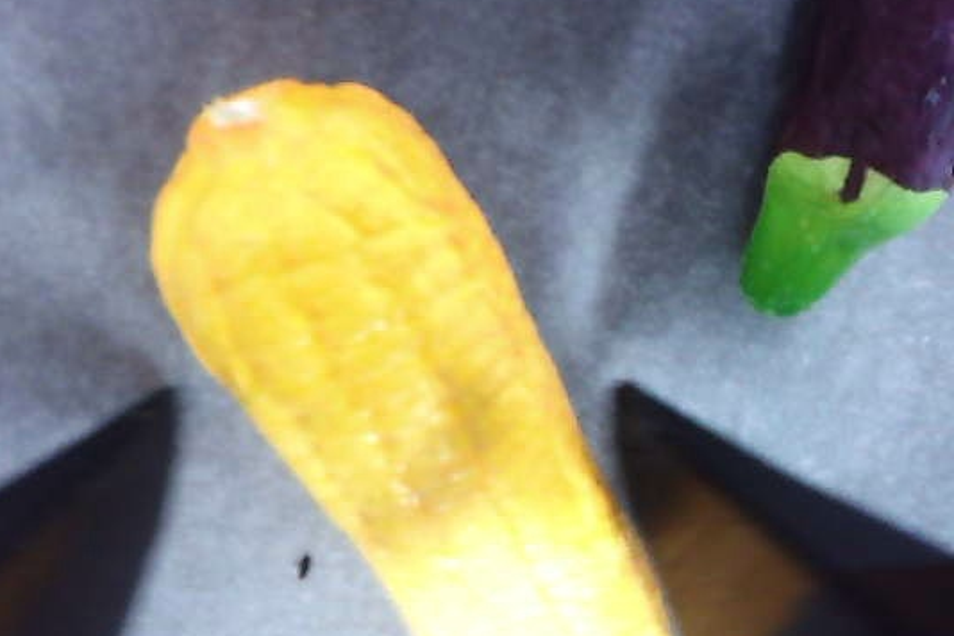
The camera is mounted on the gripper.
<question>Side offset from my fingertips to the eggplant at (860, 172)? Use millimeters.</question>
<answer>right 73 millimeters</answer>
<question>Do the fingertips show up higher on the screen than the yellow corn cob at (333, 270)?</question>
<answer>no</answer>
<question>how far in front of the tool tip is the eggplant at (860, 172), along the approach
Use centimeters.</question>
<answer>~1.0 centimeters</answer>
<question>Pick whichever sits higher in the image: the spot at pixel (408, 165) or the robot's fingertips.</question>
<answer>the spot at pixel (408, 165)</answer>
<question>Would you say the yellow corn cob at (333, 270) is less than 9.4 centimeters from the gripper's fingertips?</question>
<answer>yes</answer>
